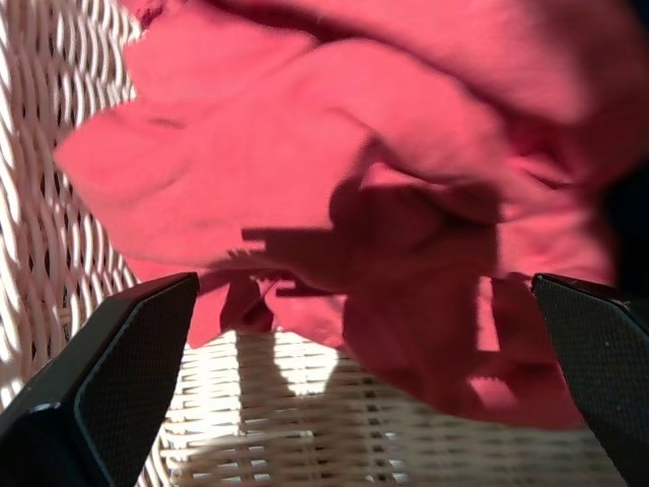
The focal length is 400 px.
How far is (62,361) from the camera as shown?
67 mm

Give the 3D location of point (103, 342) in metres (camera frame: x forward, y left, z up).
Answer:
(0.071, 0.039, -0.017)

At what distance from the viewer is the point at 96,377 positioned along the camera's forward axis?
0.065 metres

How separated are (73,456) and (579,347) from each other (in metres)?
0.100

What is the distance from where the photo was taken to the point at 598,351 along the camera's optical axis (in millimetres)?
83

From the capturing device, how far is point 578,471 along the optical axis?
14.4 centimetres

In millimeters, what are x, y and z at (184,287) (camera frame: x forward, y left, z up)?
(102, 35, -10)

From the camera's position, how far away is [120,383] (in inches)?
2.82

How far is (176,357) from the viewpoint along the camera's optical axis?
96 mm

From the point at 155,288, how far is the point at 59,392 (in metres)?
0.033

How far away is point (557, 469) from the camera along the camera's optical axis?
0.143 m

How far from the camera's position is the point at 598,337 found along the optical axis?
0.270 feet

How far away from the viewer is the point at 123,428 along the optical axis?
7.1 centimetres

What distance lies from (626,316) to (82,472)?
0.099 metres

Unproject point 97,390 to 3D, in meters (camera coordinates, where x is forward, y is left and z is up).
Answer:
(0.065, 0.037, -0.024)
